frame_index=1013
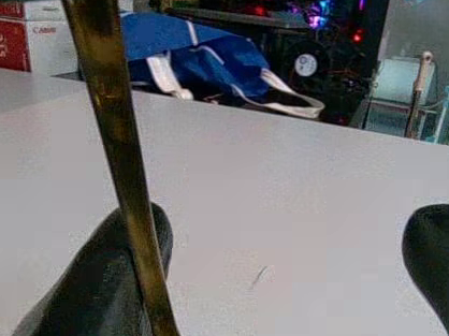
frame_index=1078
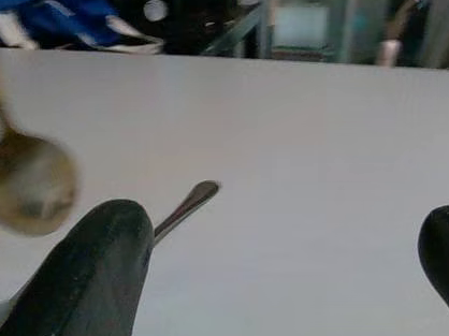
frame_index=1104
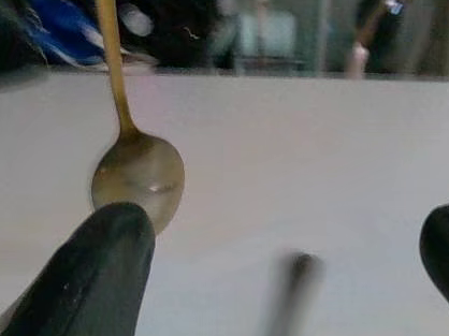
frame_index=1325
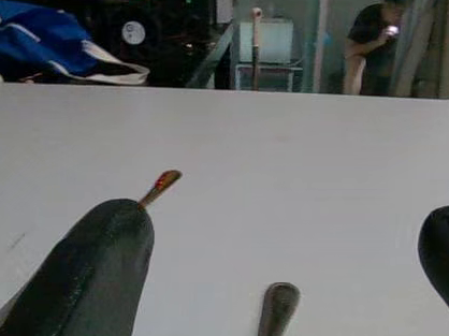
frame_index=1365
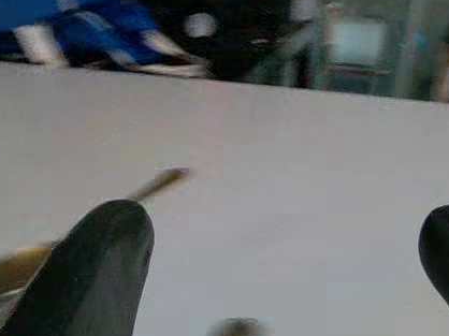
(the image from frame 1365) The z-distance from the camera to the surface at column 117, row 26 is 35.4 in.
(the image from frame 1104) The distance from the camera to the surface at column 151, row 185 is 7.0 in.
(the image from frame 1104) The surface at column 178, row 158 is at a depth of 7.3 in.
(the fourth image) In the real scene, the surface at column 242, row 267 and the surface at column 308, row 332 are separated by 2.7 in, point to point.
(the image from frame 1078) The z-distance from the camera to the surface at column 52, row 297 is 2.6 in.
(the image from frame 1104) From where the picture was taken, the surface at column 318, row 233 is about 11.0 in away.
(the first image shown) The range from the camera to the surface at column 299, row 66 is 38.8 in.
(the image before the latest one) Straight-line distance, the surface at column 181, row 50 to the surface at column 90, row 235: 40.9 in.
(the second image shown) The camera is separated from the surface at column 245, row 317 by 8.4 in.
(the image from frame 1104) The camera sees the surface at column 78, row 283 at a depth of 2.7 in.
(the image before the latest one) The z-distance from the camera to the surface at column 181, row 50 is 42.3 in.
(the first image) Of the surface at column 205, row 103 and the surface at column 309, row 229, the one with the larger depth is the surface at column 205, row 103.
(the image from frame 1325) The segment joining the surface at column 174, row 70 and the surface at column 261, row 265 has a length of 28.5 in.
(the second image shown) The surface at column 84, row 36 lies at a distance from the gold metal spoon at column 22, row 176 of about 32.6 in.
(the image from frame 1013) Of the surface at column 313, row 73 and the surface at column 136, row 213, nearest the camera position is the surface at column 136, row 213.
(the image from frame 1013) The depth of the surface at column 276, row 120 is 29.0 in.
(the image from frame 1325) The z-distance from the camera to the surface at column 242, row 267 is 11.2 in.
